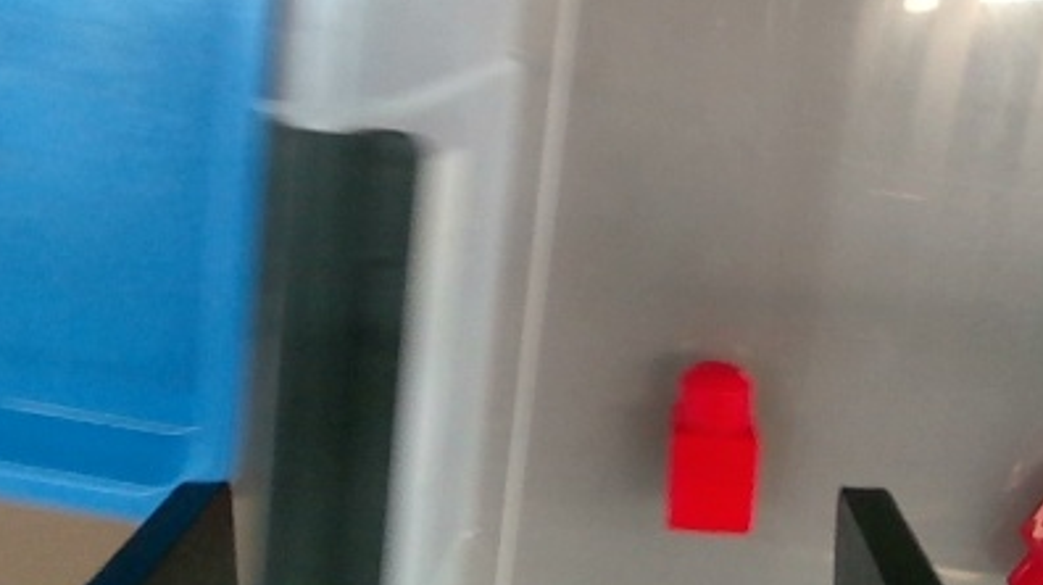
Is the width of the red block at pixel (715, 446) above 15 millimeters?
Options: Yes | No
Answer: Yes
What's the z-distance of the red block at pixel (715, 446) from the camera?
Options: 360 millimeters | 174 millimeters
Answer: 360 millimeters
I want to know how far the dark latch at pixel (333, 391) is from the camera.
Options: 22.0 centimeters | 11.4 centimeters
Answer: 22.0 centimeters
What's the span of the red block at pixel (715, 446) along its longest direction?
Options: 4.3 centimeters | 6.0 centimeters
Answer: 6.0 centimeters
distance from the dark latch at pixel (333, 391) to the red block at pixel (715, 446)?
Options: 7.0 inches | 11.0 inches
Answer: 7.0 inches
